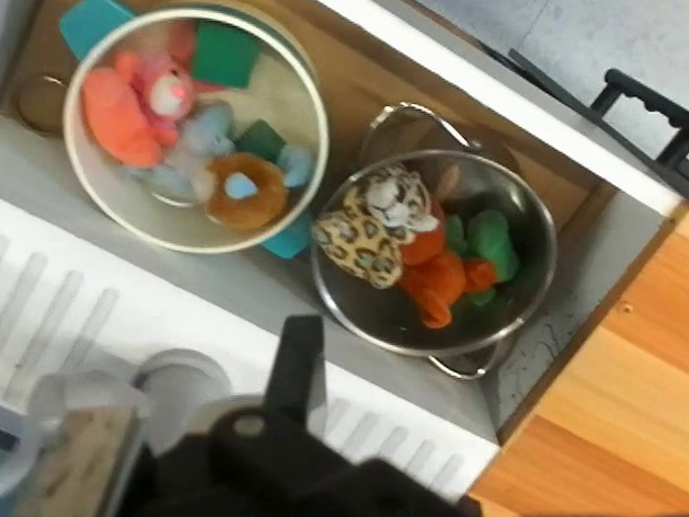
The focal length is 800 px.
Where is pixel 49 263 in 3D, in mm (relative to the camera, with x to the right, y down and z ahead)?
(-137, 2, 389)

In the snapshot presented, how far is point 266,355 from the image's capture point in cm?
40.7

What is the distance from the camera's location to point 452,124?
43.9 cm

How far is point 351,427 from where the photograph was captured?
1.390 ft

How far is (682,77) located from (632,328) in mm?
639

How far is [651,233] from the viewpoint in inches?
15.50

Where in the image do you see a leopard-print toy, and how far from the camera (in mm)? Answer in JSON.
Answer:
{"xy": [348, 239], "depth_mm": 409}

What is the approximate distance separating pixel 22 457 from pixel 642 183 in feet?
0.992

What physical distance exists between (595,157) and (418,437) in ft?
0.565

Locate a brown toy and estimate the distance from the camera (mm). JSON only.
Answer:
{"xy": [244, 203], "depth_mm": 404}

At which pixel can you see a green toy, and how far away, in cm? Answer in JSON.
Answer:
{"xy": [493, 239], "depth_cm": 45.1}

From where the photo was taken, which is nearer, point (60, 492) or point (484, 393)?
point (60, 492)

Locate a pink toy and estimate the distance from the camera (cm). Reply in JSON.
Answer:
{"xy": [121, 111], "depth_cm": 39.3}

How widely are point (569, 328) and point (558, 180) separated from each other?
8.7cm

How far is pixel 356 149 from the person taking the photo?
44.9cm

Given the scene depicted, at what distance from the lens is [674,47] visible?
3.009 feet

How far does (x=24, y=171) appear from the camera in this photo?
16.00 inches

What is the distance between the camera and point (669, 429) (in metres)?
0.422

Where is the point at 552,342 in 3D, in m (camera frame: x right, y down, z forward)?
(0.114, 0.046, 0.432)

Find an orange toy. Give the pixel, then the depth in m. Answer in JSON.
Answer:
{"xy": [436, 285], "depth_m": 0.435}

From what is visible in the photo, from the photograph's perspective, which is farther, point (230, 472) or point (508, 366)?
point (508, 366)

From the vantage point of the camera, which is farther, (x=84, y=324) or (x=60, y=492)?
(x=84, y=324)
